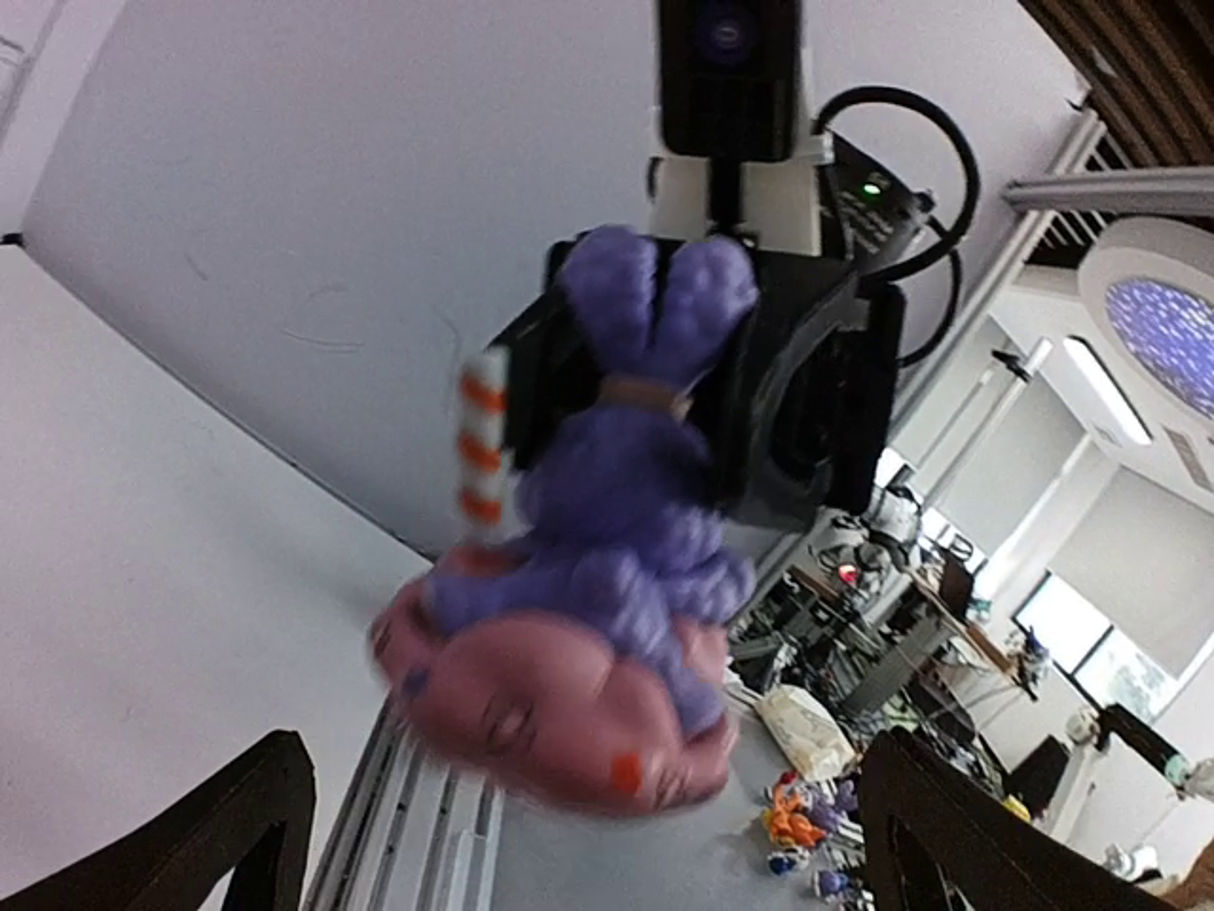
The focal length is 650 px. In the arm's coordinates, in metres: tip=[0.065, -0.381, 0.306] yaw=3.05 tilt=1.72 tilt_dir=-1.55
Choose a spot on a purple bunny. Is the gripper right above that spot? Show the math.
Purple bunny: at (621, 551)
Going straight down, the gripper lands at: (587, 779)
Error right in the image ≈ -0.018 m (as if seen from straight overhead; perspective puts the point's pixel right of the landing spot)
Error up in the image ≈ 0.006 m
Image right, in the arm's axes = (cos(yaw), sin(yaw)) = (cos(3.05), sin(3.05)) = (-0.996, 0.091)
Image up, in the arm's axes = (-sin(yaw), cos(yaw)) = (-0.091, -0.996)
Move = error right · image right + error up · image up = -0.018 · (-0.996, 0.091) + 0.006 · (-0.091, -0.996) = (0.017, -0.008) m
New position = tip + move = (0.065, -0.381) + (0.017, -0.008) = (0.082, -0.389) m
Distance to move = √(0.017² + (-0.008)²) = 0.019 m
Lined up (within 0.02 m)? 0.019 < 0.02, so yes
